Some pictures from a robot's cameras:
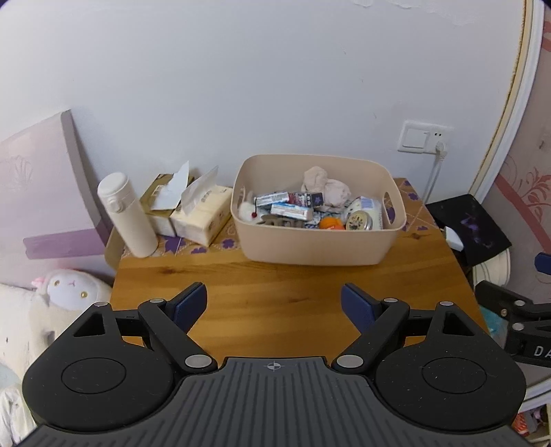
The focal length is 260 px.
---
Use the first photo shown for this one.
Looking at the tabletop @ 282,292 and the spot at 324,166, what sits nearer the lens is the tabletop @ 282,292.
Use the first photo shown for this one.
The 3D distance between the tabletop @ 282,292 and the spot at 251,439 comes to 410 mm.
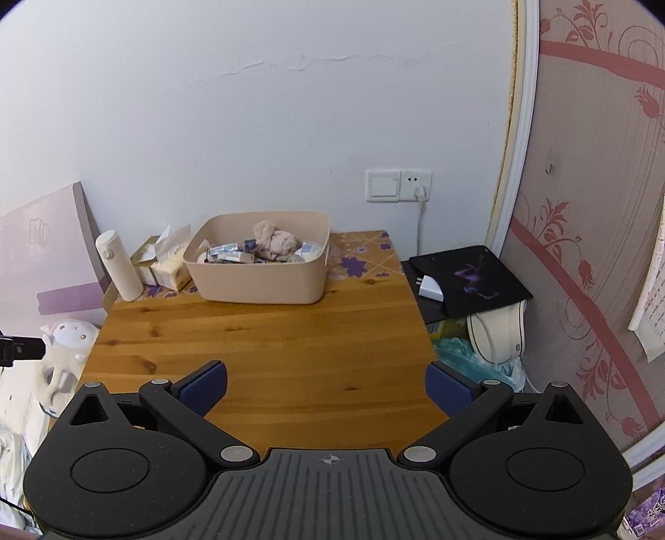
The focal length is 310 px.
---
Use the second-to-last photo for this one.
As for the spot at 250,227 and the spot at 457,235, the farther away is the spot at 457,235.
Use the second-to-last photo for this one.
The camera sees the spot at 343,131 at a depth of 536 mm.
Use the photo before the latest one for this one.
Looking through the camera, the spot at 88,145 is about 533 mm away.
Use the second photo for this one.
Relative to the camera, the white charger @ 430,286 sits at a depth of 669 mm.
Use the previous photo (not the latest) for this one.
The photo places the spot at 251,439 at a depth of 36 mm.
